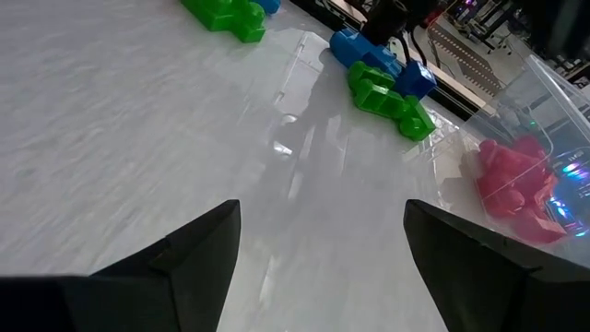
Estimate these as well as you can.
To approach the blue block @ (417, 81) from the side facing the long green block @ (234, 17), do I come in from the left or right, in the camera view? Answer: left
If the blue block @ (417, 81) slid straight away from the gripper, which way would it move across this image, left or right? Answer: right
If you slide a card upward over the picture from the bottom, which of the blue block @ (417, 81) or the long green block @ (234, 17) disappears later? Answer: the long green block
